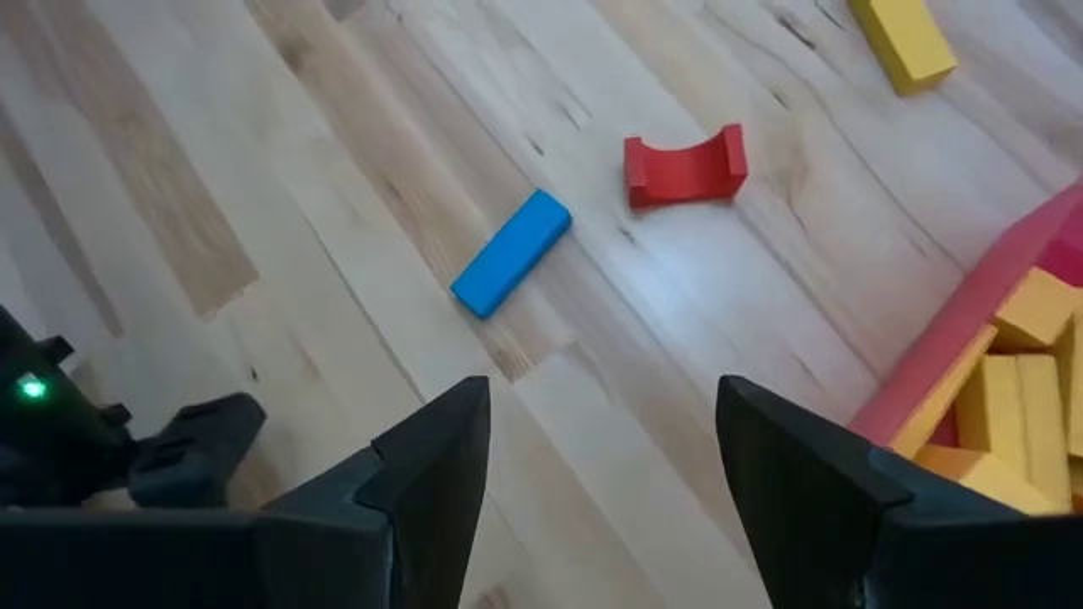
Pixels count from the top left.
Input: Is it wrong to say that the yellow block seen at (901, 38) sits left of the loose blue block seen at (511, 249) from the camera's point of view?
Output: Yes
Input: To carry something from the red arch-shaped block seen at (684, 166) over to the yellow block seen at (901, 38), which direction in the camera image does the arm travel, right or left?
Output: Right
